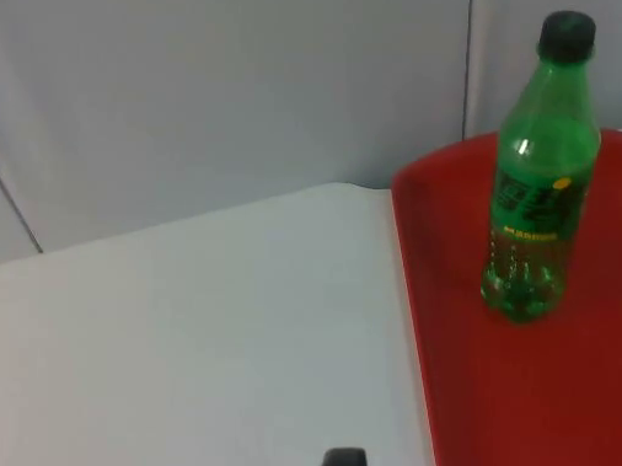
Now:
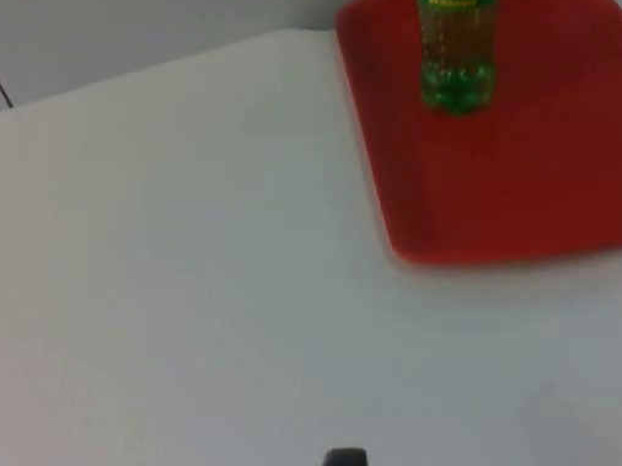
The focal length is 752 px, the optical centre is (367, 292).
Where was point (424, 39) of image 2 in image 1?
[492, 251]
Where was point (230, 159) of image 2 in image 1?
[270, 350]
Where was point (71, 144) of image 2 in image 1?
[101, 309]
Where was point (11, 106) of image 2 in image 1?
[40, 249]
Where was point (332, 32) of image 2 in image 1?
[388, 193]
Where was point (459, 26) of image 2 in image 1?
[534, 252]
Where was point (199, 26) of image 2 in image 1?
[247, 178]
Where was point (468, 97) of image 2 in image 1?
[534, 309]
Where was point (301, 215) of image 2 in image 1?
[344, 439]
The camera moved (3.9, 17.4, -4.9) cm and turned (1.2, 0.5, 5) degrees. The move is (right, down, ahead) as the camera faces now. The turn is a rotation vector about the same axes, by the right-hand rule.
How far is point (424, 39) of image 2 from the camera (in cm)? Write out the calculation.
Match in image 1: (492, 251)
Lens distortion: small
With the camera's turn undone = (492, 251) rotated by (-1.2, -0.5, -5) degrees = (482, 256)
Shift in y = 256 − 39 = 217 px
Pixels from centre = 256 − 292 = -36 px
Depth = (focal length × move down − pixels from centre × move ahead) / shift = (752 × 17.4 − (-36) × (-4.9)) / 217 = (13084.8 − 176.4) / 217 = 12908.4 / 217 = 59.5 cm
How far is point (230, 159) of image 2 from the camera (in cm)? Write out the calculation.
Match in image 1: (270, 350)
Lens distortion: small
With the camera's turn undone = (270, 350) rotated by (-1.2, -0.5, -5) degrees = (269, 374)
Shift in y = 374 − 159 = 215 px
Pixels from centre = 374 − 292 = 82 px
Depth = (focal length × move down − pixels from centre × move ahead) / shift = (752 × 17.4 − 82 × (-4.9)) / 215 = (13084.8 − (-401.8)) / 215 = 13486.6 / 215 = 62.7 cm
